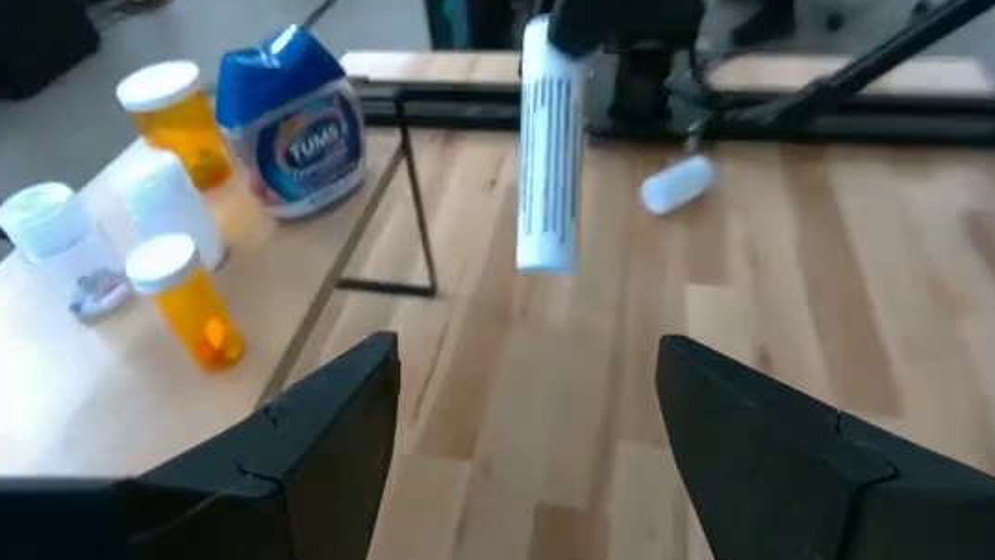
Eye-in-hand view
I want to know how far the light-wood shelf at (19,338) is from the camera. Give it in meters.
0.290 meters

Camera distance of the squat blue bottle, in meters?
0.299 meters

Could you tell me whether the squat blue bottle would fit into a gap 0.044 meters wide?
no

